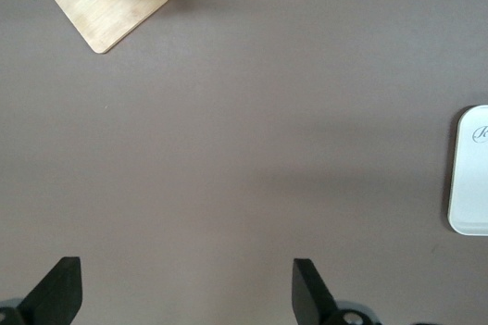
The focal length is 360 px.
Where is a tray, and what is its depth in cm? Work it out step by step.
Location: (480, 170)
Endpoints: (474, 106), (474, 235)
Size in the image = 235 - 106 = 129 px
Physical size ≈ 22.0 cm
Depth = focal length × physical size / size in the image = 360 × 22.0 / 129 = 61.4 cm
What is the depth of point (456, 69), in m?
0.571
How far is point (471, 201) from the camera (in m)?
0.601
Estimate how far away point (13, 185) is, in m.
0.672
